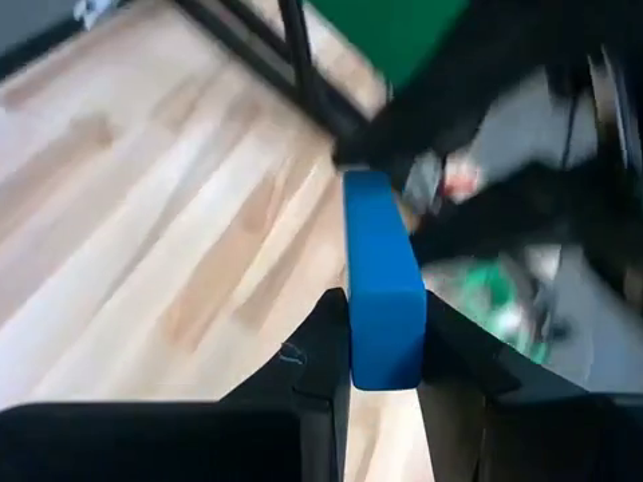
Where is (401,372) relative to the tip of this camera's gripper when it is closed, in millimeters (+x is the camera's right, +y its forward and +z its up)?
(0, -19, -10)

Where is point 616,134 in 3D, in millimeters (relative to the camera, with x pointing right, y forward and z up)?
(88, 124, 32)

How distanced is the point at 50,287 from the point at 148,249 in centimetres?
8.3

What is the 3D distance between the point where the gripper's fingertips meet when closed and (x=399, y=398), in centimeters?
43.9

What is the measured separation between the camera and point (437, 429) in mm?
82

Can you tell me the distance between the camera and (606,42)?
0.103 meters

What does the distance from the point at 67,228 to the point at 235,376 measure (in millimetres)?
197

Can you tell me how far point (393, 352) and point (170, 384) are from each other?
1.130ft

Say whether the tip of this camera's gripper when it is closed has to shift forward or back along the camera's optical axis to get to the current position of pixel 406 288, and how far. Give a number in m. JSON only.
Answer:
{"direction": "back", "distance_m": 0.023}

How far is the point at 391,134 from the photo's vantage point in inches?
4.77

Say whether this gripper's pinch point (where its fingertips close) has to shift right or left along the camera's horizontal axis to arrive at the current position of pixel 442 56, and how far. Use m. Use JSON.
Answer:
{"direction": "right", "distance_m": 0.018}

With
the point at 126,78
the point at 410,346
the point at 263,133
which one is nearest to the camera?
the point at 410,346

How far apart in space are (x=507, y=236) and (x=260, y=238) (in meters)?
0.373

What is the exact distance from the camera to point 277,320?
45.9 cm

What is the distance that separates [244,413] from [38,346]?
1.245ft

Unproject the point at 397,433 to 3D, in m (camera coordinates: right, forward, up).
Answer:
(0.086, 0.490, -0.218)

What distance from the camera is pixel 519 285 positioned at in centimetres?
69.6

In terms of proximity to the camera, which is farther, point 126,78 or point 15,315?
point 126,78

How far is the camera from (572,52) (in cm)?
10.2

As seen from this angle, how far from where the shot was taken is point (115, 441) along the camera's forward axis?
35 mm

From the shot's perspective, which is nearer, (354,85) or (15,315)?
(15,315)

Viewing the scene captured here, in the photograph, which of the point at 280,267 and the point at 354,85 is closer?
the point at 280,267

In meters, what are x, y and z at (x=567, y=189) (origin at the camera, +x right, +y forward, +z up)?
(0.080, 0.136, 0.017)

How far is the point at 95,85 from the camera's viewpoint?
17.33 inches

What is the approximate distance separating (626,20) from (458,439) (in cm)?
10.6

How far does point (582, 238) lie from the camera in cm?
12.6

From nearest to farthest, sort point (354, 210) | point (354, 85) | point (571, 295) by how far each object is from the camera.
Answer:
point (354, 210)
point (354, 85)
point (571, 295)
